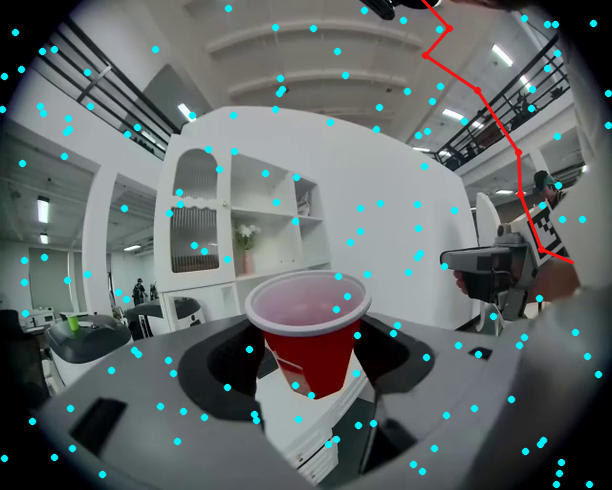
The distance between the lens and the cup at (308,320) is 0.12 m.
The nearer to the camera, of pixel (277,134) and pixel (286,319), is pixel (286,319).
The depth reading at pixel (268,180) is 0.95 m.
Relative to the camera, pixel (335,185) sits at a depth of 1.19 m.
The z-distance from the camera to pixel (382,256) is 1.09 m.
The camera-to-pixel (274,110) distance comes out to 1.49 m.
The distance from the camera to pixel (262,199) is 0.98 m.
